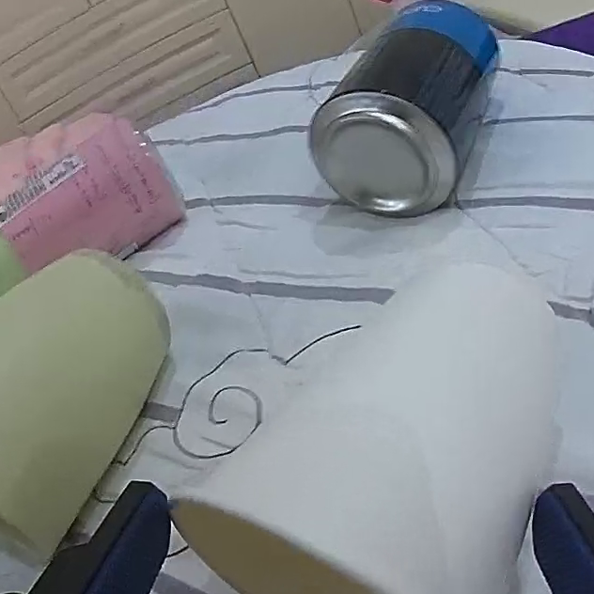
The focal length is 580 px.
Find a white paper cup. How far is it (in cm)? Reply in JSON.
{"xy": [371, 513], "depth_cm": 8.9}
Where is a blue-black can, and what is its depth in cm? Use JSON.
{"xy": [393, 136], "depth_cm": 21.3}
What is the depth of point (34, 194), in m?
0.255
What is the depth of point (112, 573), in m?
0.086
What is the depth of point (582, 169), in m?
0.228
